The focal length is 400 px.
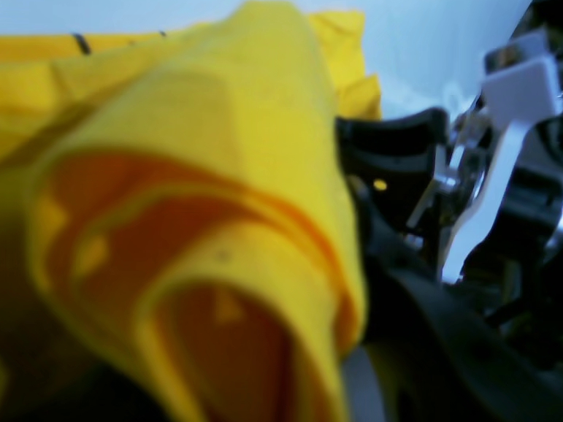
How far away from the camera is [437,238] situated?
0.183m

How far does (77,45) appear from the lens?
0.148 metres

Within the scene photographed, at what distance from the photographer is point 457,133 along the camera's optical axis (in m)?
0.187

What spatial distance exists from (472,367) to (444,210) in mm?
134

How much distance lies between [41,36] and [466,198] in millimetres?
179

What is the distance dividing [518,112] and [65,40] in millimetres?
174

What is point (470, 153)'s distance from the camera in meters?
0.181

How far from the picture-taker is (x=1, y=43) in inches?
5.19

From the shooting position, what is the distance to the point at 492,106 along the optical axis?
16.0 cm

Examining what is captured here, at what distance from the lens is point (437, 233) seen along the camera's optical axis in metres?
0.183

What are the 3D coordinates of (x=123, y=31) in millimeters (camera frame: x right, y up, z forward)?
(-61, 70, 163)

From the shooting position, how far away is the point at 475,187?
0.178m

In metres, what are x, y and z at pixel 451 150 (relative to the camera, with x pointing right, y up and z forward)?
(0.081, 0.029, 0.184)

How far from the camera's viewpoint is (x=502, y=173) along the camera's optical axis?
169 millimetres

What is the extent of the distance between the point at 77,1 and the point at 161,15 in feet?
0.114

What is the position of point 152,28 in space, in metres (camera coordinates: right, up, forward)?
(-0.053, 0.076, 0.173)
